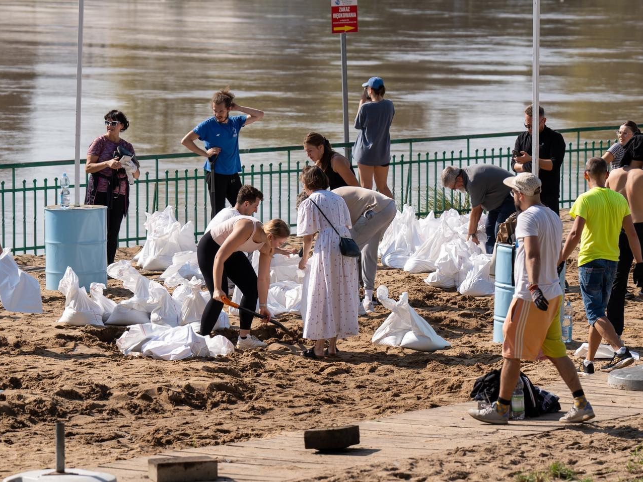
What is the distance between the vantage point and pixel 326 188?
1742 centimetres

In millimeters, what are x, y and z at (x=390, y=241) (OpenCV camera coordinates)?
(751, 8, 25375)

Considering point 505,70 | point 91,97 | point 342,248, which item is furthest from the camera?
point 505,70

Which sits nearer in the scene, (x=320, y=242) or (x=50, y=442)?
(x=50, y=442)

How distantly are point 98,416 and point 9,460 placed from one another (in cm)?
208

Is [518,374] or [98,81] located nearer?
[518,374]

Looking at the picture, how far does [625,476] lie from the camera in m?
11.7

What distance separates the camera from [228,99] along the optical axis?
909 inches

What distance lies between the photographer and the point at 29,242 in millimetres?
27764

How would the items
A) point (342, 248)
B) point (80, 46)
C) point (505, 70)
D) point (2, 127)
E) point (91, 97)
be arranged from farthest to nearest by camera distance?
1. point (505, 70)
2. point (91, 97)
3. point (2, 127)
4. point (80, 46)
5. point (342, 248)

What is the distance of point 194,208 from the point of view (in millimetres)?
29562

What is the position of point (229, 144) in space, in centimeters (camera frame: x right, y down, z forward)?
(-93, -98, 2353)

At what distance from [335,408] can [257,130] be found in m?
30.4

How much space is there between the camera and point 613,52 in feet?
250

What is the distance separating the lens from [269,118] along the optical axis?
156 ft

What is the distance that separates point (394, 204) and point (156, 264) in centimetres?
504

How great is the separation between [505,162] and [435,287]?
17294 millimetres

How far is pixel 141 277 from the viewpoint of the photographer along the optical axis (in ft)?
65.1

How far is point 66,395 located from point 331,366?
108 inches

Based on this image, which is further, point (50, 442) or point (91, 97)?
point (91, 97)

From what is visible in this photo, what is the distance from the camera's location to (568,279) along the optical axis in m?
23.5

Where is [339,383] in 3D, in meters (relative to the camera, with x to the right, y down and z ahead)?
(0.12, 1.01, 16.50)

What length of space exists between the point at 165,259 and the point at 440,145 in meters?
19.1
